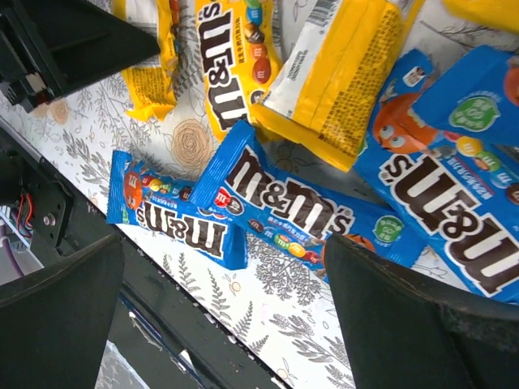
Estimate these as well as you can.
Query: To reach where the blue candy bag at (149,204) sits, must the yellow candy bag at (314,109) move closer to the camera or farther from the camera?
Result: farther
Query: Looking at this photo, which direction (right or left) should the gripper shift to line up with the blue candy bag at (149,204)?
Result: left
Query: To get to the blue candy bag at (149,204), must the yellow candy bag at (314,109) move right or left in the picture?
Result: left
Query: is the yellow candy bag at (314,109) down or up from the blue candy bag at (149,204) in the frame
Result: up
